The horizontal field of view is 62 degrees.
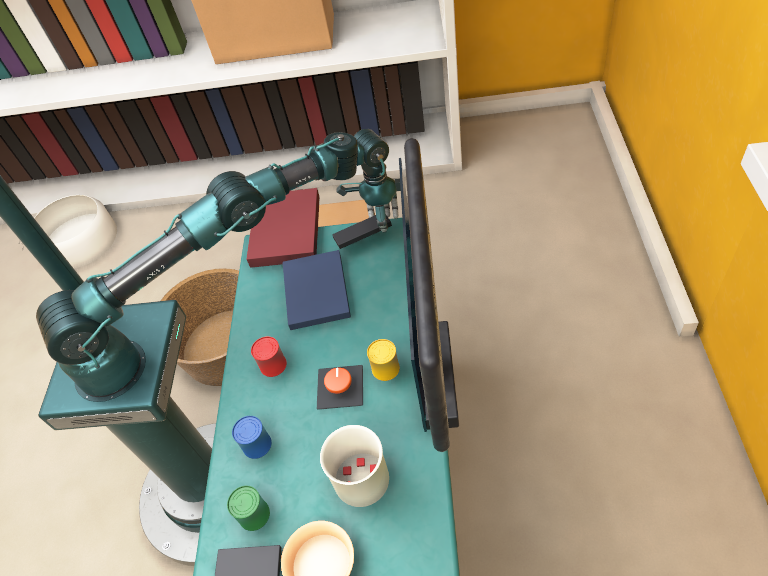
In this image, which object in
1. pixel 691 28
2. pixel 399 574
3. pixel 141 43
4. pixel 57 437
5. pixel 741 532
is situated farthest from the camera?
pixel 141 43

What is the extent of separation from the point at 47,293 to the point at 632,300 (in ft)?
8.214

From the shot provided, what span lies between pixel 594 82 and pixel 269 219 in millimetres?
2080

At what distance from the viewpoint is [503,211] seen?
2.833m

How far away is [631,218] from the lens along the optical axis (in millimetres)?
2710

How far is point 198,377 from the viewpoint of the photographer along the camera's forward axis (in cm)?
241.0

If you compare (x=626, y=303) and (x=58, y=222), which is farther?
(x=58, y=222)

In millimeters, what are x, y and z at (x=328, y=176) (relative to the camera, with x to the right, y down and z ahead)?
(-131, -263, 1514)

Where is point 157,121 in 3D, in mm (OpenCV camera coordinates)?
(-1076, -791, 3050)

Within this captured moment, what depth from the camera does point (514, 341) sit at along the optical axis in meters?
2.409

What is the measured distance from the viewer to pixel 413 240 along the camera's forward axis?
1.114 m

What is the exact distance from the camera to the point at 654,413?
216.0 cm

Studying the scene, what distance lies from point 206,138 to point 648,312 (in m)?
2.158

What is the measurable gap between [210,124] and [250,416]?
203.6 centimetres

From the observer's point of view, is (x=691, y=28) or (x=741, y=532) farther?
(x=691, y=28)

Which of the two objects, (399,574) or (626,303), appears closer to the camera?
(399,574)

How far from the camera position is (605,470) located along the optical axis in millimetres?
2063

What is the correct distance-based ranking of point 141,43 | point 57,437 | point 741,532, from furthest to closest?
point 141,43 → point 57,437 → point 741,532

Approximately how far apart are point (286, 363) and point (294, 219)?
18.35 inches

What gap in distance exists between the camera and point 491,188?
293.3 cm

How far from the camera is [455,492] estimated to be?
208.3cm

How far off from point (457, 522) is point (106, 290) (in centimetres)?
127.8

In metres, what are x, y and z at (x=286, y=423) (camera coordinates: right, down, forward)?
(-0.226, 0.313, 1.485)
